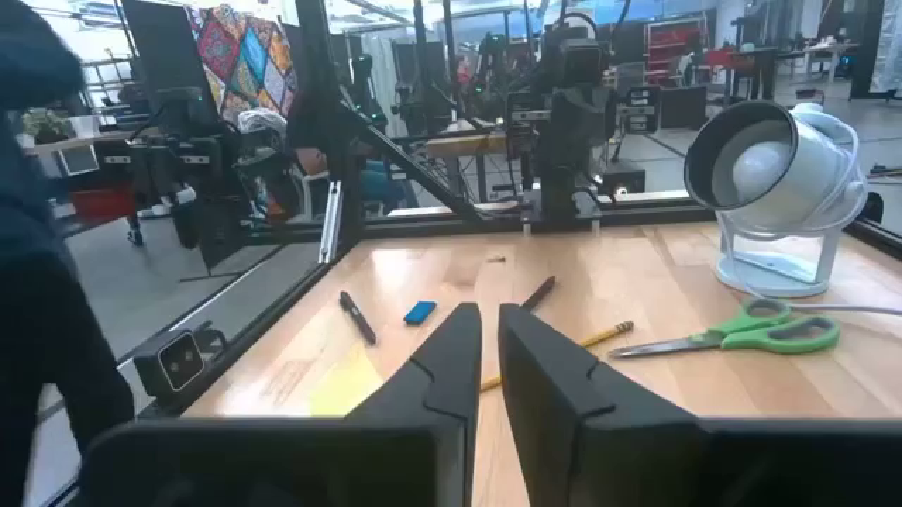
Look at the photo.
Because of the pencil near x=625, y=326, which side of the frame is the risky lane, left or right?
A: left B: right
B
Counting everything to the gripper's right as seen by the camera, is the pencil near x=625, y=326 one of the things counted?
A: no B: yes
B
